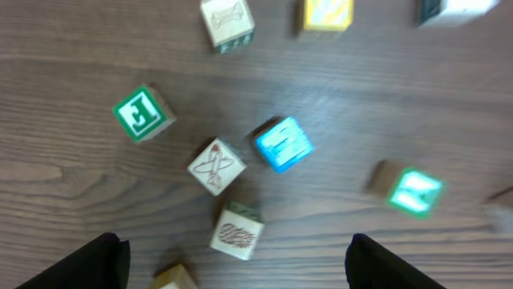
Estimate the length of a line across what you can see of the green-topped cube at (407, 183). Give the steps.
Physical size ≈ 3.0 cm
Edges: (395, 207), (415, 169)
Size in pixels = √((415 - 395)² + (207 - 169)²) = 43 px
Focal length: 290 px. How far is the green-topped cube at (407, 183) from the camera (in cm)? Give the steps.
Depth = focal length · physical size / size in pixels = 290 · 3.0 / 43 = 20.2 cm
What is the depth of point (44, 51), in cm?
23.7
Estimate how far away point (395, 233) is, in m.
0.24
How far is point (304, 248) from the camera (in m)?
0.24
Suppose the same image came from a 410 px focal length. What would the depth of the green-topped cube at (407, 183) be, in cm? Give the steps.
Depth = focal length · physical size / size in pixels = 410 · 3.0 / 43 = 28.6 cm
